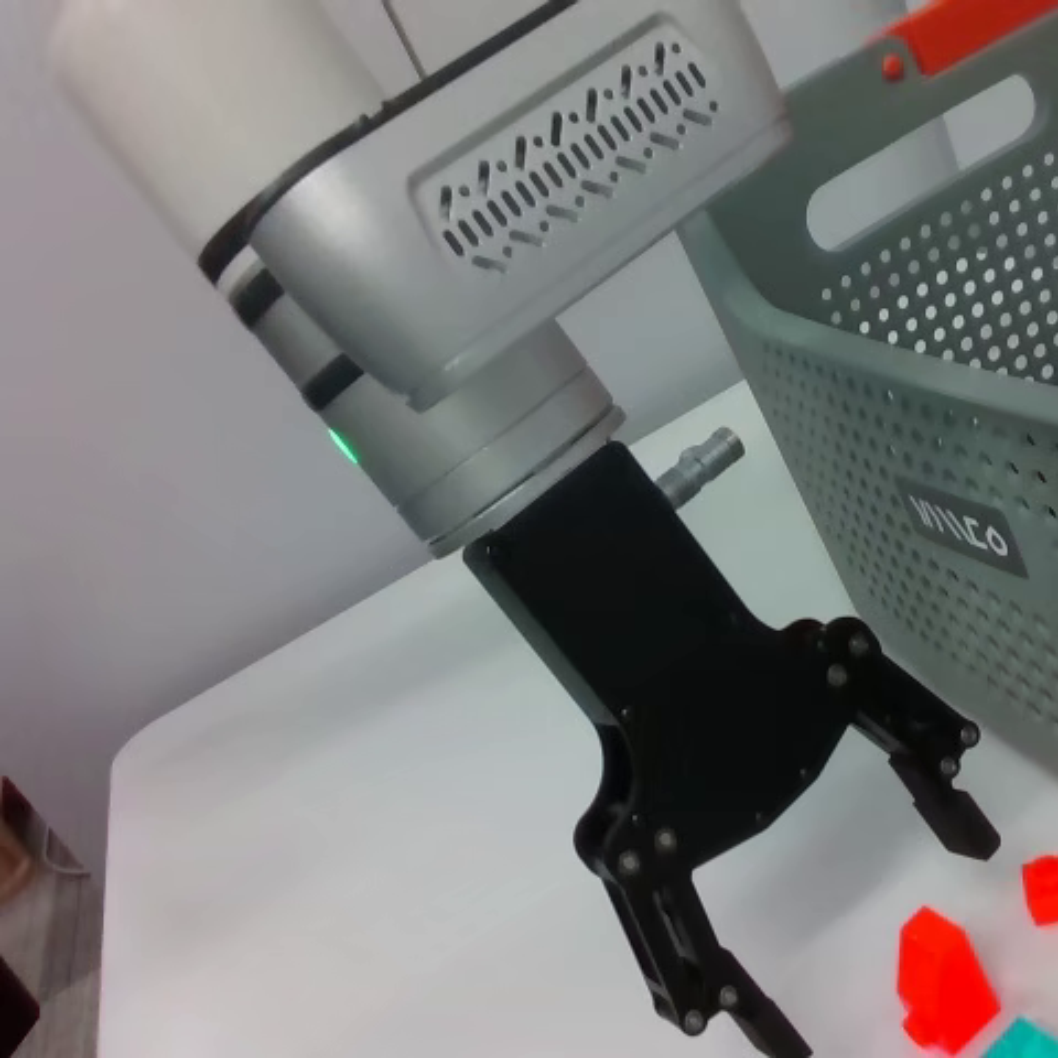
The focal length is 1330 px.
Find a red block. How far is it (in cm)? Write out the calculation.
Location: (942, 981)
Edges: (902, 997), (980, 961)
Size in pixels = sqrt((980 - 902)**2 + (997 - 961)**2) = 86 px
True size ~ 2.3 cm
Depth = focal length * true size / size in pixels = 1330 * 2.3 / 86 = 35.6 cm
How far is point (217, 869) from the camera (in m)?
0.581
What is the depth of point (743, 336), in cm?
43.9
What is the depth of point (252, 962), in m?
0.514
